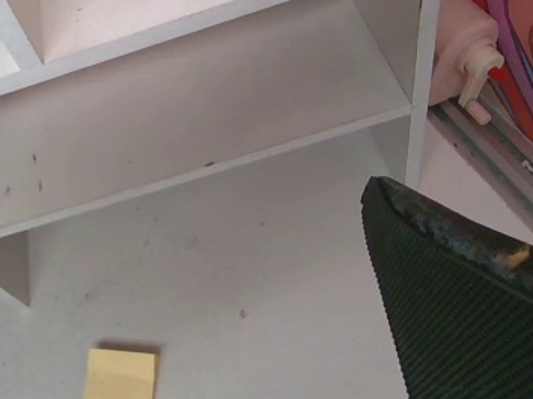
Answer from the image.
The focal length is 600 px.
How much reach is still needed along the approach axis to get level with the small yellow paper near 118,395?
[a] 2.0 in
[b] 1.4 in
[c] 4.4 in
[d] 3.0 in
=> b
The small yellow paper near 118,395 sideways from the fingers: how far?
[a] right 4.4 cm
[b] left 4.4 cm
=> b
